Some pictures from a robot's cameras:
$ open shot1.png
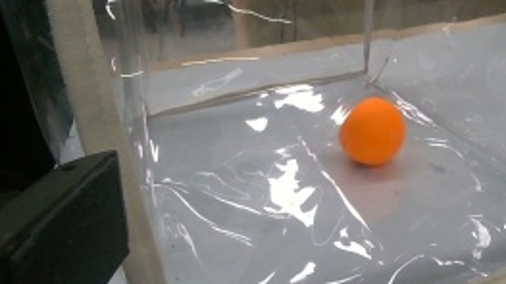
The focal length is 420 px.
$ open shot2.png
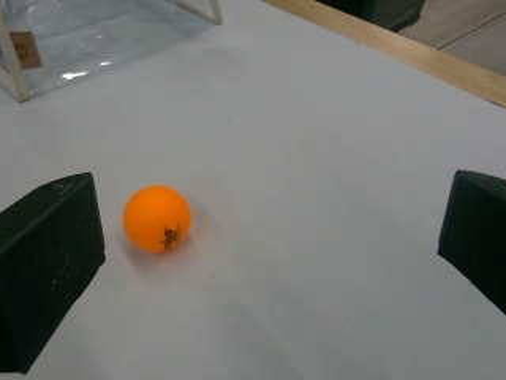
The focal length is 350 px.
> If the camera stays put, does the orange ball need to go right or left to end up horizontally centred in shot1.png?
left
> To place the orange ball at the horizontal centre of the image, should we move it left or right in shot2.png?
right
